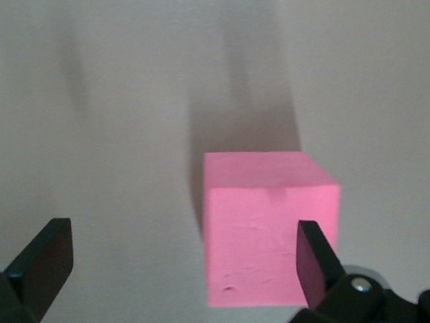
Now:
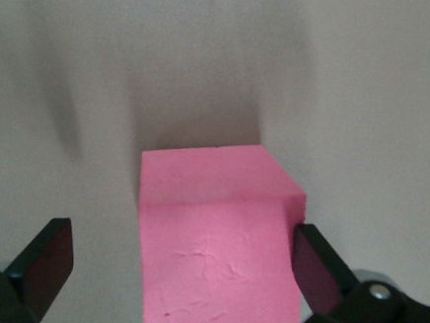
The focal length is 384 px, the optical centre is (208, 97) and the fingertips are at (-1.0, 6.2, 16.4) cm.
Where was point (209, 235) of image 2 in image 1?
[261, 214]
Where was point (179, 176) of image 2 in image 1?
[237, 169]
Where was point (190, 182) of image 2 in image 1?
[247, 173]
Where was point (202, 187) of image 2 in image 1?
[257, 177]
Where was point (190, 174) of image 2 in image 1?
[247, 168]
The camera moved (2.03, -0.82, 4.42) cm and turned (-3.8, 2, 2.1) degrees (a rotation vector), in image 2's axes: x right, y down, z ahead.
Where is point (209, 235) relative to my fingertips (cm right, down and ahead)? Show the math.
Match in image 1: (261, 214)
Lens distortion: small
With the camera's turn undone = (261, 214) rotated by (3.8, -2, -2.1) degrees = (250, 185)
Disparity in y = 185 - 235 = -50 px
Pixels from centre = 185 - 97 = 88 px
Depth = (focal length · move down - pixels from centre · move ahead) / disparity = (384 · (-0.82) - 88 · 4.42) / (-50) = (-314.88 - 388.96) / (-50) = -703.84 / (-50) = 14.1 cm
Right of the camera = (x - centre x) · depth / focal length = (209 - 208) · 14.1 / 384 = 0.0 cm
Down from the camera = (y - centre y) · depth / focal length = (235 - 97) · 14.1 / 384 = 5.1 cm
From the fingertips = (right, down, depth) - fingertips = (0.0, 5.1, 14.1) - (-1.0, 6.2, 16.4) = (1.0, -1.1, -2.3) cm
Would the fingertips close on that exact spot? maybe
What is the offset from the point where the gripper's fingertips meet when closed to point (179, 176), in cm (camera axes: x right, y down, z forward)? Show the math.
Match in image 1: (237, 169)
Lens distortion: small
With the camera's turn undone = (237, 169) rotated by (3.8, -2, -2.1) degrees = (225, 142)
Disparity in x = 225 - 179 = 46 px
Pixels from centre = 225 - 208 = 17 px
Depth = (focal length · move right - pixels from centre · move ahead) / disparity = (384 · 2.03 - 17 · 4.42) / 46 = (779.52 - 75.14) / 46 = 704.38 / 46 = 15.3 cm
Right of the camera = (x - centre x) · depth / focal length = (179 - 208) · 15.3 / 384 = -1.2 cm
Down from the camera = (y - centre y) · depth / focal length = (176 - 97) · 15.3 / 384 = 3.1 cm
From the fingertips = (right, down, depth) - fingertips = (-1.2, 3.1, 15.3) - (-1.0, 6.2, 16.4) = (-0.2, -3.1, -1.1) cm
Would the fingertips close on that exact spot? no
